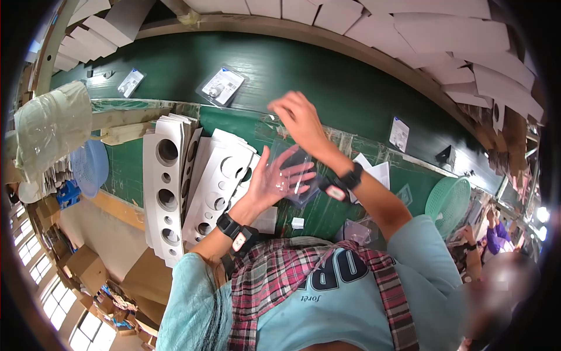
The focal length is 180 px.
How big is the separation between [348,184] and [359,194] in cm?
2.9

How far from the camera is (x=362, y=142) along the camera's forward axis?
0.465m

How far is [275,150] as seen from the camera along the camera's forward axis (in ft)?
1.551

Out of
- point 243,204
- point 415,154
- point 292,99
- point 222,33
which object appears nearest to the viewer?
point 292,99

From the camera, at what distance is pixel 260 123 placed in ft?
1.487

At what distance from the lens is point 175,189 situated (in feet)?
1.142

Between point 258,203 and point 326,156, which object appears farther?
point 258,203

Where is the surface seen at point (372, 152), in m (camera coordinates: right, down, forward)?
(0.276, -0.047, 0.472)

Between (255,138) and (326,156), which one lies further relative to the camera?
(255,138)

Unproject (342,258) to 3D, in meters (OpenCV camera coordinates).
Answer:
(0.101, 0.141, 0.244)

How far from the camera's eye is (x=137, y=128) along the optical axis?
0.966 feet

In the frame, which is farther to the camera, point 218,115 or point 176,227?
point 218,115

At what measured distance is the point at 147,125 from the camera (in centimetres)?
32.4

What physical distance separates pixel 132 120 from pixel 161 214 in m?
0.232

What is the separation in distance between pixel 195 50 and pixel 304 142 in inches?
16.94

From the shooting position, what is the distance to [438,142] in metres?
0.484

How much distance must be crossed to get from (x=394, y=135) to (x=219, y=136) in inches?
19.65

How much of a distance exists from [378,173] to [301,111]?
35.2cm

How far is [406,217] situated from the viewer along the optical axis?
271mm

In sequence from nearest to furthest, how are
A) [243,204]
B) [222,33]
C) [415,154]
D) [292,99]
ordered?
1. [292,99]
2. [243,204]
3. [222,33]
4. [415,154]

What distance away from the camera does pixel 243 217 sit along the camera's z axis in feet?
1.142

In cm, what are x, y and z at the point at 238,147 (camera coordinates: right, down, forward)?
(-10.0, -5.2, 44.8)

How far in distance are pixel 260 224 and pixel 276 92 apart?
1.305 ft
